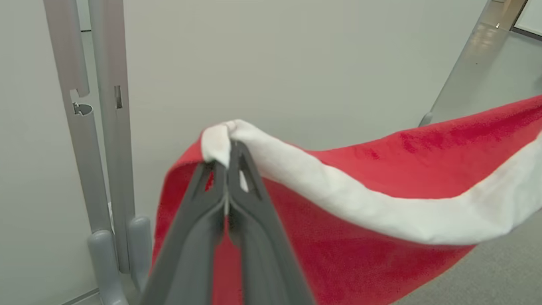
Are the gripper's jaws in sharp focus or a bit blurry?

A bit blurry

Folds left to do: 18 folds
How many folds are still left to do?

There are 18 folds left to do.

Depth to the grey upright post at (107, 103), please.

39.7 centimetres.

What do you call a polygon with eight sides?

An octagon

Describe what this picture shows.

A dark gripper is holding a piece of red fabric with a white band, in front of pale panels with grey upright posts.

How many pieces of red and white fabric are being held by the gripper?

The gripper is holding one piece of red and white fabric.

